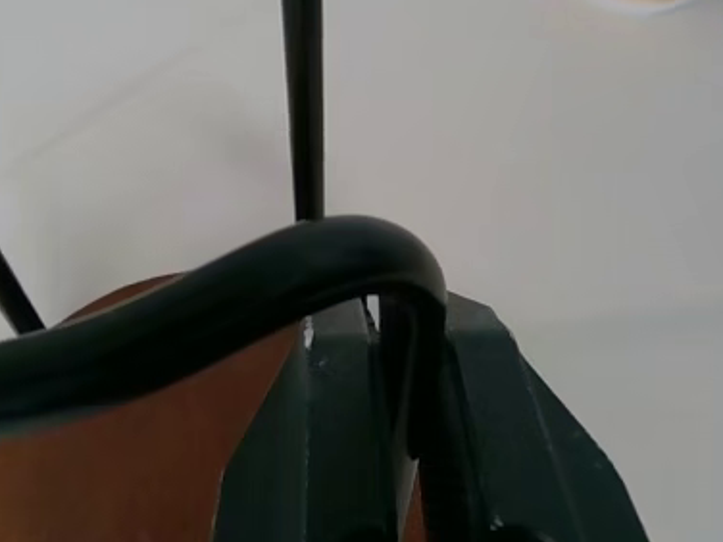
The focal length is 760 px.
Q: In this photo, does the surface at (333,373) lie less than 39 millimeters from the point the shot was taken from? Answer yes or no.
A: no
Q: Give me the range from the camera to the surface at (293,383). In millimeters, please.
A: ~72 millimeters
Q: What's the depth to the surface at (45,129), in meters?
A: ~0.269 meters
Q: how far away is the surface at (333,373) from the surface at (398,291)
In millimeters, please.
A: ~12 millimeters
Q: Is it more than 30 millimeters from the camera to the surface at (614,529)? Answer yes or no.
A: yes
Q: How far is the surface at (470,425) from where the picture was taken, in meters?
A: ~0.068 meters
